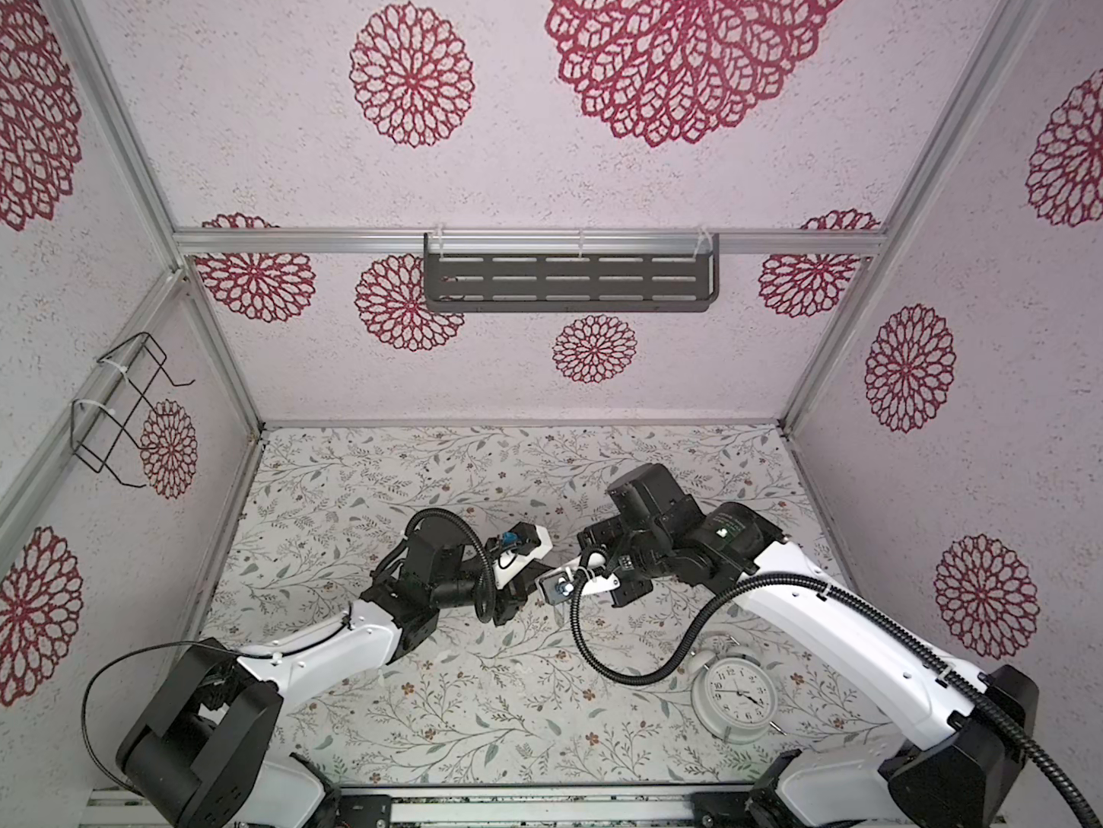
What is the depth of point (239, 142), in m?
0.85
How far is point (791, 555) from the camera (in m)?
0.51
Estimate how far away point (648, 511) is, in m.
0.58
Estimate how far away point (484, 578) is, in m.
0.71
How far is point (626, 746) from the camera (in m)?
0.82
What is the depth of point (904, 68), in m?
0.78
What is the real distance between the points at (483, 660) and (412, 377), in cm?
59.5
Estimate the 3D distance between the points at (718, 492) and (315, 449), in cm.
83.4
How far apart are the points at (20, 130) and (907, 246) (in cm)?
126.3
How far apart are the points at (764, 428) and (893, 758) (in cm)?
86.6
